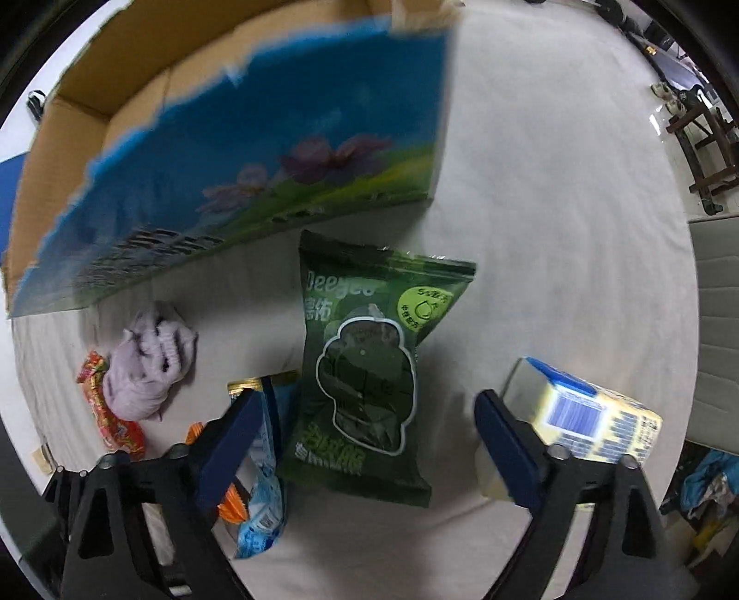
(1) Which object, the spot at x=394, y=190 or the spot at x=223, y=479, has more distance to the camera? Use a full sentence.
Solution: Of the two, the spot at x=394, y=190 and the spot at x=223, y=479, the farther is the spot at x=394, y=190.
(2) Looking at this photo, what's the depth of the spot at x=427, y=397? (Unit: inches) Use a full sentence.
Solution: As far as I can tell, the spot at x=427, y=397 is 6 inches from the camera.
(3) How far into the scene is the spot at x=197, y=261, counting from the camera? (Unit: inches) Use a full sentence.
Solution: The spot at x=197, y=261 appears at a camera distance of 7 inches.
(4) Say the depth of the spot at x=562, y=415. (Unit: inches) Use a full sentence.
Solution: The depth of the spot at x=562, y=415 is 4 inches.
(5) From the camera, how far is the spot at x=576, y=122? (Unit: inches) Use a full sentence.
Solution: The distance from the camera to the spot at x=576, y=122 is 5 inches.
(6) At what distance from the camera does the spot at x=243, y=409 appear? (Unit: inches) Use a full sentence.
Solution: The spot at x=243, y=409 appears at a camera distance of 4 inches.
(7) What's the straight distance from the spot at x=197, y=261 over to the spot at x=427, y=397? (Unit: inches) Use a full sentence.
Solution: In the real scene, the spot at x=197, y=261 and the spot at x=427, y=397 are separated by 7 inches, point to point.
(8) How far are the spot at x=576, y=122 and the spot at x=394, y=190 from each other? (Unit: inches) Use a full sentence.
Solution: The real-world distance between the spot at x=576, y=122 and the spot at x=394, y=190 is approximately 6 inches.
